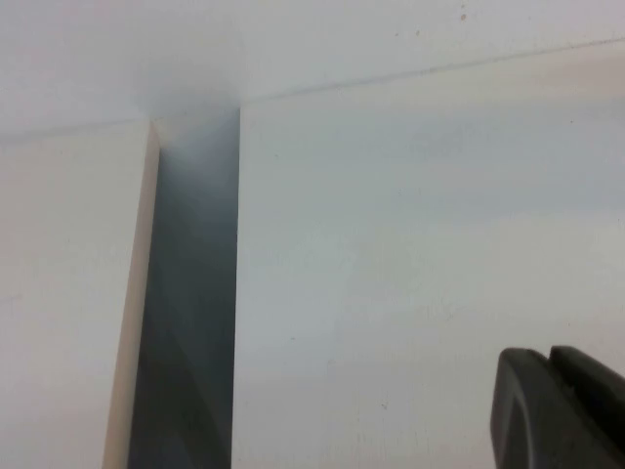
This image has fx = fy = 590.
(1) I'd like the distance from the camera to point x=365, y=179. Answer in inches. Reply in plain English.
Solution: From where the picture was taken, point x=365, y=179 is about 17.9 in away.
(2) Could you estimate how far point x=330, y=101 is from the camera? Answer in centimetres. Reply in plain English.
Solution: Along the camera's viewing axis, point x=330, y=101 is 56.1 cm out.
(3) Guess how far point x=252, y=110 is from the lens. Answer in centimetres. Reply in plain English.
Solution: Point x=252, y=110 has a depth from the camera of 57.2 cm.
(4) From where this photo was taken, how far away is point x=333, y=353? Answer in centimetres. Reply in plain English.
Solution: Relative to the camera, point x=333, y=353 sits at a depth of 32.6 cm.
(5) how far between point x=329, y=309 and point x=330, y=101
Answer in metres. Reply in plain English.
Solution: Going straight from point x=329, y=309 to point x=330, y=101 covers 0.273 m.
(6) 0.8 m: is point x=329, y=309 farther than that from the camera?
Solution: No.
